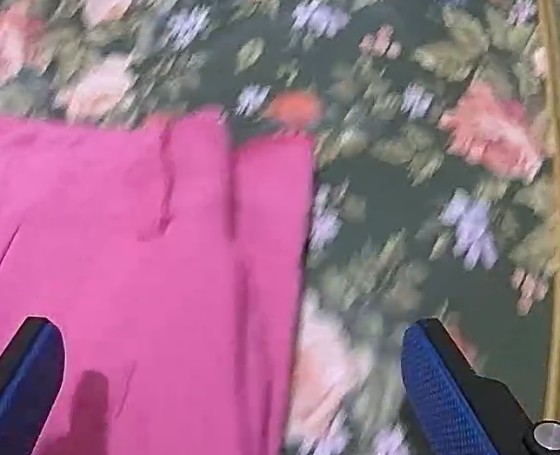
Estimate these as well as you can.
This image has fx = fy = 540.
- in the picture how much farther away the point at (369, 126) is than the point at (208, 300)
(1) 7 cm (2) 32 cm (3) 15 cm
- 1
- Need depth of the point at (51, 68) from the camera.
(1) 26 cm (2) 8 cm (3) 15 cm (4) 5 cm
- 1
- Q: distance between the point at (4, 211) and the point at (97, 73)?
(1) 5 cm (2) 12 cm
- 2
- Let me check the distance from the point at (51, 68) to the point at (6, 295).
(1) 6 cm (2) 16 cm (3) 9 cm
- 2
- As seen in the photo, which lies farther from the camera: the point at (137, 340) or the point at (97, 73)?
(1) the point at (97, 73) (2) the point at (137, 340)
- 1
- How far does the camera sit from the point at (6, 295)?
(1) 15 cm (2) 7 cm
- 1
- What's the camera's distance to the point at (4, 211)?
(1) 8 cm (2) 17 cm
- 2
